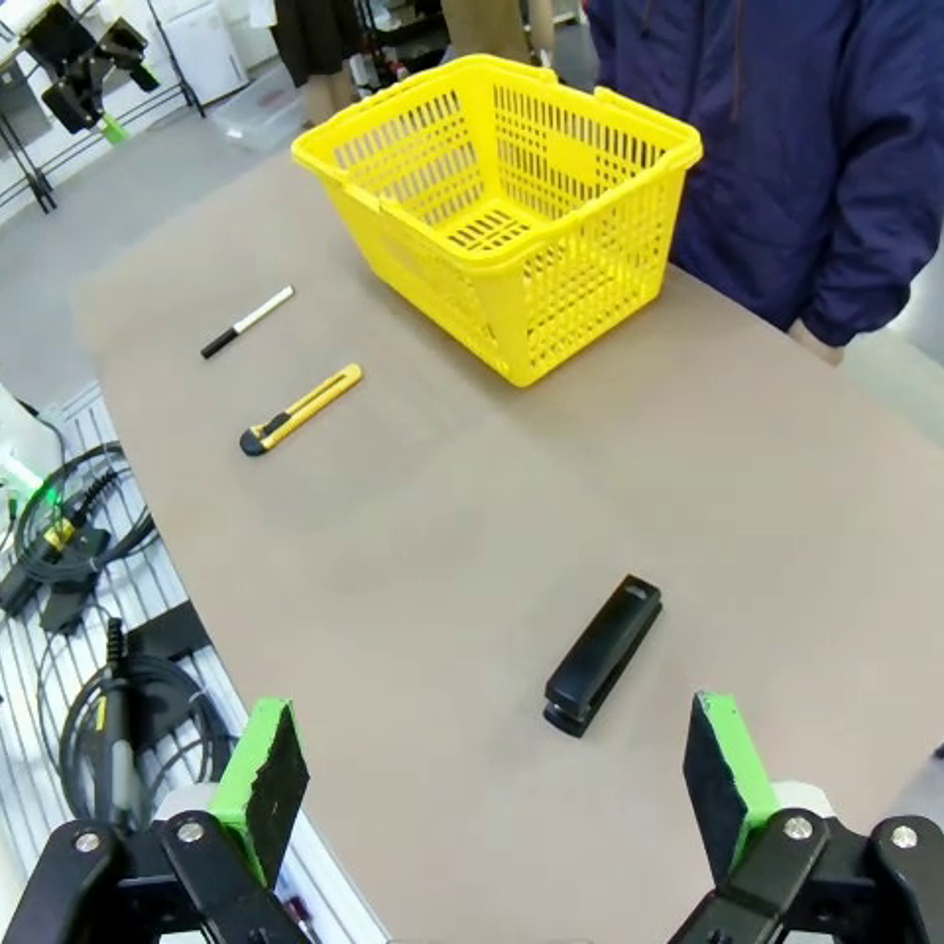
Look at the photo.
Tell me the distance from the viewpoint to the stapler at column 604, row 655. I need it in centimeters. Reply in plain English. -> The distance from the camera to the stapler at column 604, row 655 is 46.7 centimetres.
How long would the stapler at column 604, row 655 be if I held it up to a ruler, in centimeters? Reply in plain English. -> Judging from the image, the stapler at column 604, row 655 is about 11.8 centimetres long.
